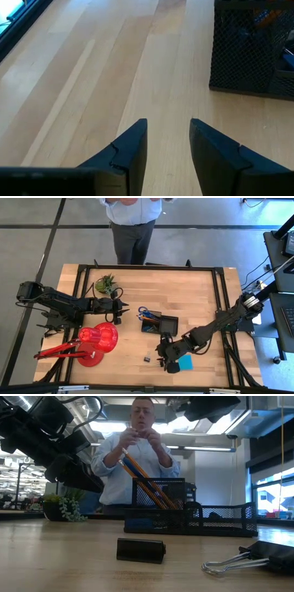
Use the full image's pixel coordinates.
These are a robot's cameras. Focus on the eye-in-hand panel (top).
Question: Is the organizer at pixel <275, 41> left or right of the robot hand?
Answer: The answer is right.

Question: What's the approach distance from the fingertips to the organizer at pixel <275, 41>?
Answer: 6.3 cm forward.

